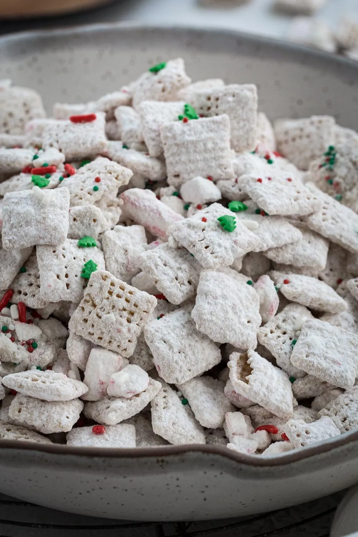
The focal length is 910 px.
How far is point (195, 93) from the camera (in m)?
0.345
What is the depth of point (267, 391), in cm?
27.8
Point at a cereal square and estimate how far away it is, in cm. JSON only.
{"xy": [111, 313], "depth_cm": 28.0}
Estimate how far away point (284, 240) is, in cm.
30.6
